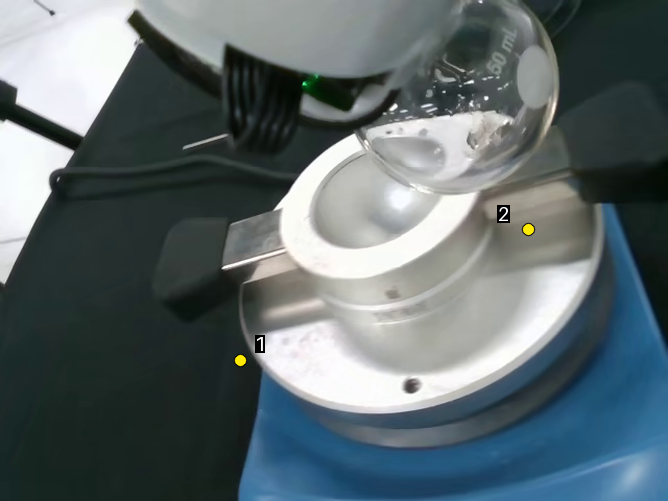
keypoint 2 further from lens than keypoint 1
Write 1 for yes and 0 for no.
0
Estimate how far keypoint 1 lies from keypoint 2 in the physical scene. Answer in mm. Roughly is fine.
199 millimeters.
